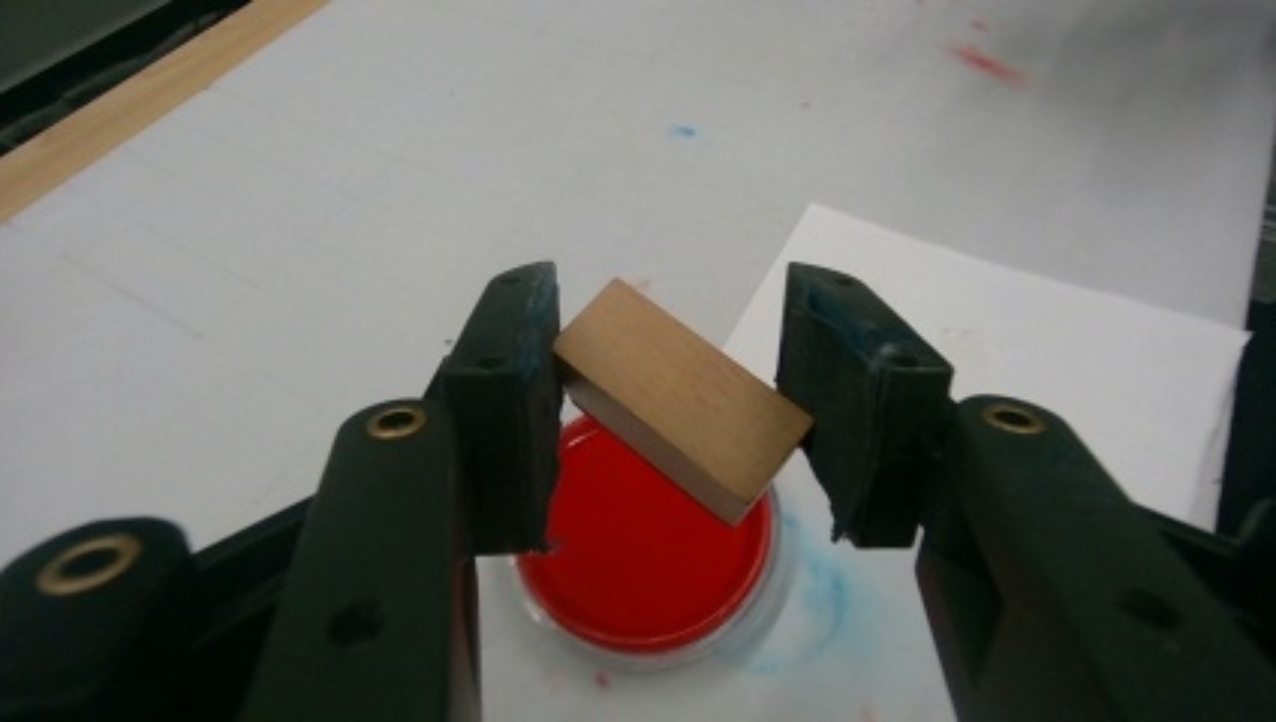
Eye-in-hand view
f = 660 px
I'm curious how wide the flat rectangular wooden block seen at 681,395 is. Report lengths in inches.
0.7 inches.
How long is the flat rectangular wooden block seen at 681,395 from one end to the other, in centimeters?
3.4 centimeters.
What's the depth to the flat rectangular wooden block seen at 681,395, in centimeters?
8.6 centimeters.
